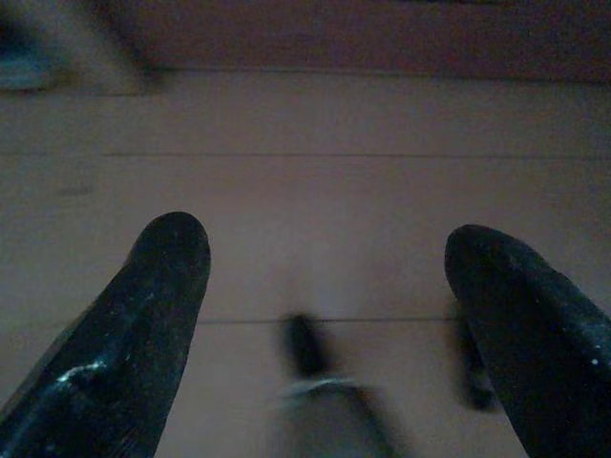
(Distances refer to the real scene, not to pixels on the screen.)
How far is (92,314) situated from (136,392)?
0.015m

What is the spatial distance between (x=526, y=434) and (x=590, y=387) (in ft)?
0.068

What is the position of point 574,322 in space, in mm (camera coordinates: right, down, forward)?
(42, 15, 61)

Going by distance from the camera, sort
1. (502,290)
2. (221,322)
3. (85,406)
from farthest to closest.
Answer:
(221,322) > (502,290) > (85,406)

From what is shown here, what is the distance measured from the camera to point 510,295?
0.073 m

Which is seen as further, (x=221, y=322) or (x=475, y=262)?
(x=221, y=322)

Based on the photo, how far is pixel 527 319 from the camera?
0.227 ft

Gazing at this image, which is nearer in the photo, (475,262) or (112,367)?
(112,367)

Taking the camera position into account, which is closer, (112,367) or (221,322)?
(112,367)

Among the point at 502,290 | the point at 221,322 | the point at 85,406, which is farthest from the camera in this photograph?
the point at 221,322

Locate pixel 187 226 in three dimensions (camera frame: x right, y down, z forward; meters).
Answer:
(-0.028, -0.001, 0.091)

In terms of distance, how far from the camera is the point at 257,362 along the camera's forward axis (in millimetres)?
607

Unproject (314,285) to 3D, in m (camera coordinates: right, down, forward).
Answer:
(0.011, 0.092, 0.639)

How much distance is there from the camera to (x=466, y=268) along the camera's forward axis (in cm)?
9.1

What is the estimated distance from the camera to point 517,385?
0.240 ft

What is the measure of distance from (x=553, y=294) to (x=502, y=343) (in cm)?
1.7

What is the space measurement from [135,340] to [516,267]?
69 mm

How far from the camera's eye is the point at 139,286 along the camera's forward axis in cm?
6.7

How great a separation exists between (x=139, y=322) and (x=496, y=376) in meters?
0.071

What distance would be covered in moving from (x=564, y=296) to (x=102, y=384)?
0.245 ft

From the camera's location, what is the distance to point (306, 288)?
638mm

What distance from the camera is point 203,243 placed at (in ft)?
0.307

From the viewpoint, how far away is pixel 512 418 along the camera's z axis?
75 millimetres
